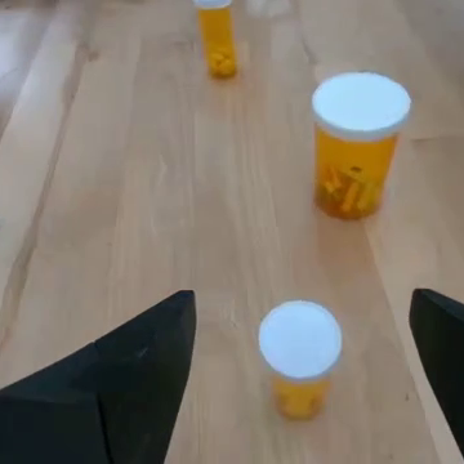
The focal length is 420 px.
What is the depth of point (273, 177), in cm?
25.8
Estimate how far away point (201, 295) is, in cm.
21.1
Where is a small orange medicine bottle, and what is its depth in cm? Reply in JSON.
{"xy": [299, 337], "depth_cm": 13.0}
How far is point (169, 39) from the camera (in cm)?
36.9
